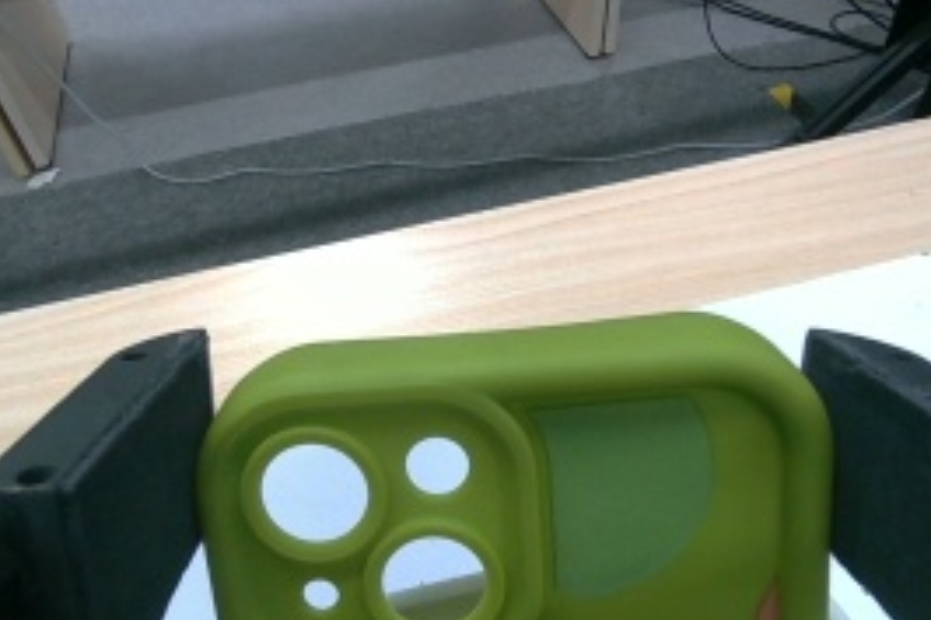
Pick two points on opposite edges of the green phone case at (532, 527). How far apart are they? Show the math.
Actual size ≈ 7.1 cm
Endpoints: (204, 527), (827, 527)
Size in the image = 827 - 204 = 623 px
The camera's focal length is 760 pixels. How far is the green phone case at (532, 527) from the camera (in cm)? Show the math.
Depth = focal length * actual size / size in the image = 760 * 7.1 / 623 = 8.7 cm
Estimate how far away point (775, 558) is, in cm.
8.6
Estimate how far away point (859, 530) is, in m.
0.09
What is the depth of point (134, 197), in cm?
143.2
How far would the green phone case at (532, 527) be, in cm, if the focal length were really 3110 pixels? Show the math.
Depth = focal length * actual size / size in the image = 3110 * 7.1 / 623 = 35.4 cm
